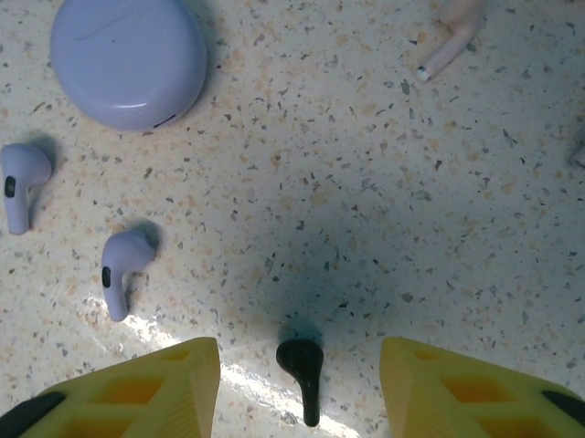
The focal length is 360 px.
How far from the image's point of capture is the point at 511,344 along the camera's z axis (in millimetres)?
126

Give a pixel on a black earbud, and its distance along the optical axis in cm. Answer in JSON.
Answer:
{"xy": [304, 370], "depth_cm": 12.3}

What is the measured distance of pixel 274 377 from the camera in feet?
0.428

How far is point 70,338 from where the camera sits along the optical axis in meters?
0.133

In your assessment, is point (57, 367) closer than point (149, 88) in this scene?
No

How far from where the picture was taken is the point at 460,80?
0.124m

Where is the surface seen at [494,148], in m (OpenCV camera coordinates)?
(0.070, -0.026, 0.124)

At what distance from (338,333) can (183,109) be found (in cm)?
9.5

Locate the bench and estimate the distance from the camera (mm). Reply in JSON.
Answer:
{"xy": [366, 182], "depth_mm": 126}

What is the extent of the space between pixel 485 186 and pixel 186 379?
11.3 cm

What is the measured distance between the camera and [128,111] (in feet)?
0.368

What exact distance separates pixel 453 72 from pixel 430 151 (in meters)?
0.028

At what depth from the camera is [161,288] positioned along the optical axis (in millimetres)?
131

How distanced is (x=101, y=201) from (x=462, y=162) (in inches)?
5.16

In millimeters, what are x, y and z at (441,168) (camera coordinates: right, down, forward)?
(52, -19, 125)

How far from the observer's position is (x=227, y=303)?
0.130 metres

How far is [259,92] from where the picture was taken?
0.127 meters
